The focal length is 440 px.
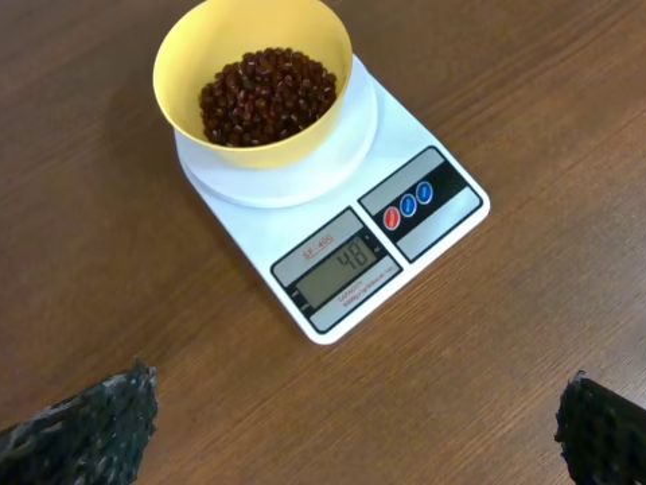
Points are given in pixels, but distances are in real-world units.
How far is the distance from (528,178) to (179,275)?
26.0 cm

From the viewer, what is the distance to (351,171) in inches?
11.60

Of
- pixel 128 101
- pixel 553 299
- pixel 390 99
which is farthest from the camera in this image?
pixel 128 101

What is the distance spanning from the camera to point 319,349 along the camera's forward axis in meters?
0.287

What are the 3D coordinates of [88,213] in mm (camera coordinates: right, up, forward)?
(-175, 22, 345)

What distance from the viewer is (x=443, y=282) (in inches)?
11.44

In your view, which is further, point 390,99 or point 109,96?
point 109,96

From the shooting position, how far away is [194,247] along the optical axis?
0.323 meters

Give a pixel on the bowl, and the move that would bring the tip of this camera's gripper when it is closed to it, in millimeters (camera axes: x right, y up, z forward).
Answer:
(176, 68), offset (-99, 143, 188)

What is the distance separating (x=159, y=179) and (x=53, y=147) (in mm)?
99

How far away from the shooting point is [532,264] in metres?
0.286

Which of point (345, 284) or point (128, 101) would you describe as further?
point (128, 101)

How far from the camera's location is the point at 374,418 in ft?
0.882

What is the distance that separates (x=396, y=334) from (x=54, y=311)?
238 millimetres

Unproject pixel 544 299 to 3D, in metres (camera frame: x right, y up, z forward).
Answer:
(0.147, -0.038, 0.278)

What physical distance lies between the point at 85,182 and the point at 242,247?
5.99 inches

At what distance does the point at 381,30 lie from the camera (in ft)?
1.209

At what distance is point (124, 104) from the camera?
37.5 cm
